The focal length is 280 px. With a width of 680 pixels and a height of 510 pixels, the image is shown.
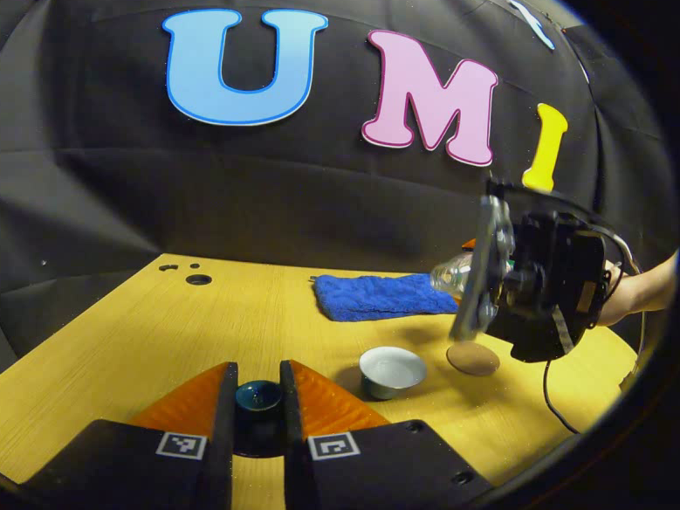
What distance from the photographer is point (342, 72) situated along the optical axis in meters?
0.157

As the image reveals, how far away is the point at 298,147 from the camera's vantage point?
174mm

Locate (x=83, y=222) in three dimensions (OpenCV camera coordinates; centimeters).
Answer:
(-19.6, -2.7, 14.8)

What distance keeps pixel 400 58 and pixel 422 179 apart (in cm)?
10.9

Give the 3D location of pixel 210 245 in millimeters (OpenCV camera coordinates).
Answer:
(-100, -8, 201)

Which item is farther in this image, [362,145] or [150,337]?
[362,145]

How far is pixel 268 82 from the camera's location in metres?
0.148

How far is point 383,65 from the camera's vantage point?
0.526 ft

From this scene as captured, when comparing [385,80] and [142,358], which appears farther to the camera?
[385,80]

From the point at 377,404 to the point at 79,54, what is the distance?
0.329 metres

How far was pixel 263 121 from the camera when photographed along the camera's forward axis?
0.518 feet

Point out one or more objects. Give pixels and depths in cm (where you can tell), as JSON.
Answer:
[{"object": "lid", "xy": [259, 396]}, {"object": "coaster", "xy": [472, 358], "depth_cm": 13.5}, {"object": "open cup", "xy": [392, 371]}]

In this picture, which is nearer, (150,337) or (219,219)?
(150,337)

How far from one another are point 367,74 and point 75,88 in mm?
227

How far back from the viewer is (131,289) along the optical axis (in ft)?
0.462

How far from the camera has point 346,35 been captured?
0.480 ft

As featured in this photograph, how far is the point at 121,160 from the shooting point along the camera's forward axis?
0.472ft

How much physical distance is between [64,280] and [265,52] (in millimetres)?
262
